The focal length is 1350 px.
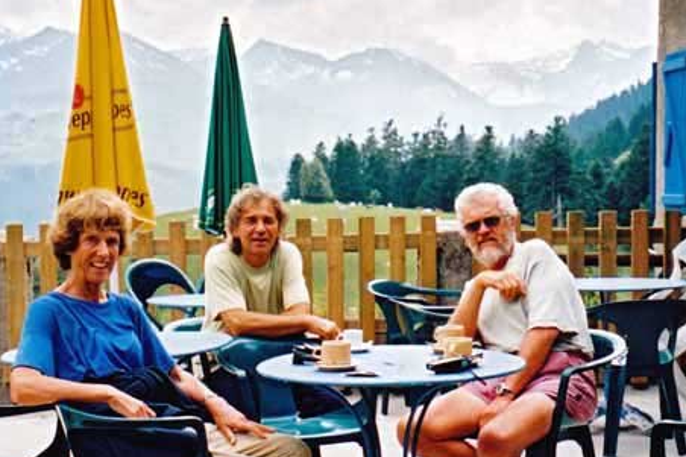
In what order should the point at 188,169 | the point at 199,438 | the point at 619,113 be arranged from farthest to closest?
the point at 188,169 → the point at 619,113 → the point at 199,438

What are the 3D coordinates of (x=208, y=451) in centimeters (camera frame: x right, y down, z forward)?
(-38, 62, 376)

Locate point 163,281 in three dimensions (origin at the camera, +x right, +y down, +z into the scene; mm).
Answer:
(-983, 290, 7364)

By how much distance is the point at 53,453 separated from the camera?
401 cm

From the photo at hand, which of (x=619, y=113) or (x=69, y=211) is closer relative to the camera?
(x=69, y=211)

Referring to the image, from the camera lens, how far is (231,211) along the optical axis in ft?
17.6

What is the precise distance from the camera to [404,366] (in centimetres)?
419

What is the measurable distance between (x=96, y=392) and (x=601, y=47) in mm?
14817

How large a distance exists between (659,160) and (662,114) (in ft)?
1.22

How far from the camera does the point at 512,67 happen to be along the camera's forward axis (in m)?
18.4

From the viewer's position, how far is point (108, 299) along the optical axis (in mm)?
4213

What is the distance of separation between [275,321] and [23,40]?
16.1 m

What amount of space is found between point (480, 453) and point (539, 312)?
1.81 ft

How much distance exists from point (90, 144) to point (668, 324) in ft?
9.78

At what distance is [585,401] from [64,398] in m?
1.85

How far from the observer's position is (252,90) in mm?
18418

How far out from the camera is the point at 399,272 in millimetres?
8569

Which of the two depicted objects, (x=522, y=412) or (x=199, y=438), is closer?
(x=199, y=438)

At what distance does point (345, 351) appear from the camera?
13.4 ft

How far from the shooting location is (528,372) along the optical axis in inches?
185

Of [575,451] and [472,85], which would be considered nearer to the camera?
[575,451]

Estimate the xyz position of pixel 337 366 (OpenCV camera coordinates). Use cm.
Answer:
(-2, 42, 409)

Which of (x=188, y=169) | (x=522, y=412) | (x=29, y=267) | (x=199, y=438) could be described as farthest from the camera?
(x=188, y=169)
